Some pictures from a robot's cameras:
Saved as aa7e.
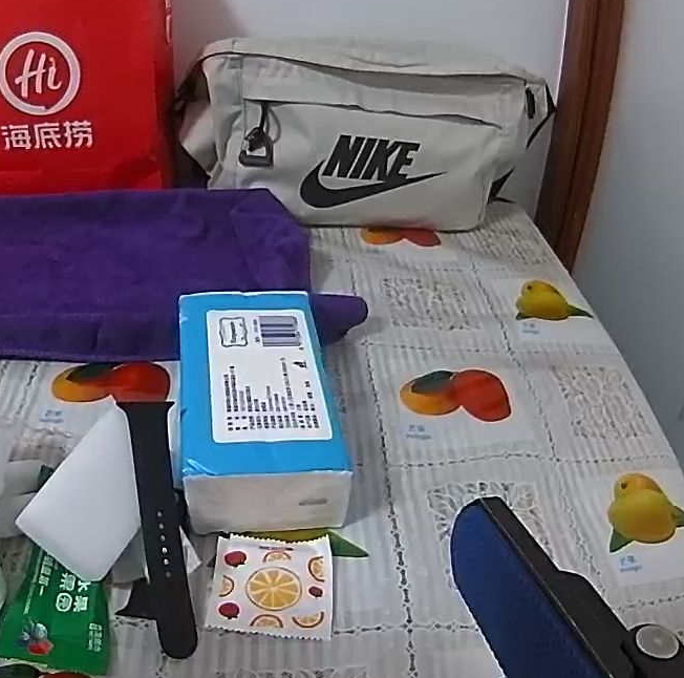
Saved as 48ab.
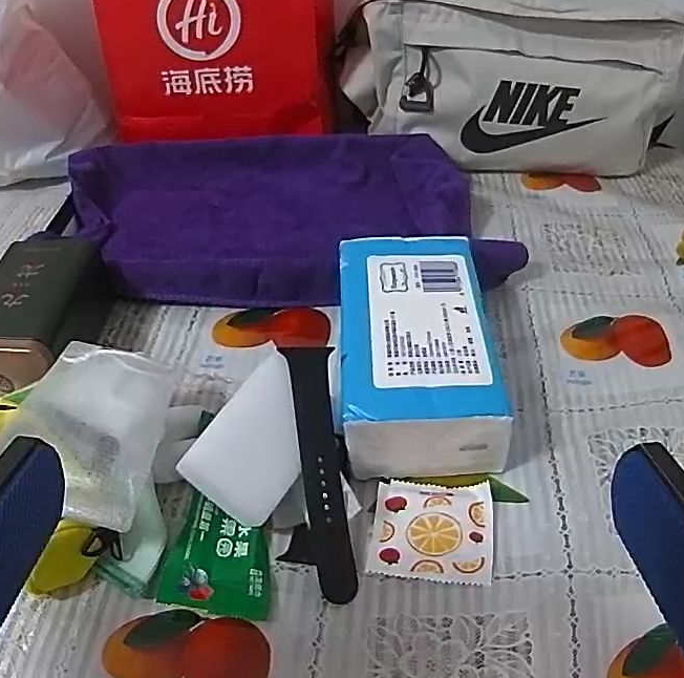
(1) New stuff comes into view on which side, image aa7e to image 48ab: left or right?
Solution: left
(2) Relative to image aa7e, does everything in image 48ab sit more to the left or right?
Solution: right
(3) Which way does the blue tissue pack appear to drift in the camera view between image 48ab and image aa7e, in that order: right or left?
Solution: left
